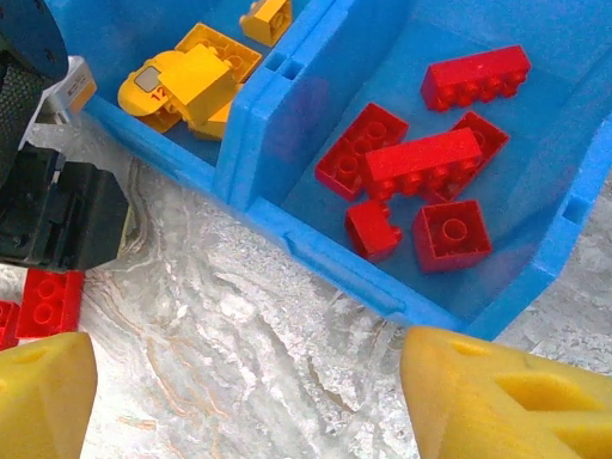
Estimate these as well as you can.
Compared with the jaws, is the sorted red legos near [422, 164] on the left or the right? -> Right, as far as I can tell.
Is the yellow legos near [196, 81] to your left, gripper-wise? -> yes
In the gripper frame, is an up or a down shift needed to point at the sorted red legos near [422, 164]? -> You'd move down.
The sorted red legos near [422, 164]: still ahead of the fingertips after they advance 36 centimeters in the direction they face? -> no
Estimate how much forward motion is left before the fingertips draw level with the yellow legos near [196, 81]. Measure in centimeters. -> 23.1 centimeters more.
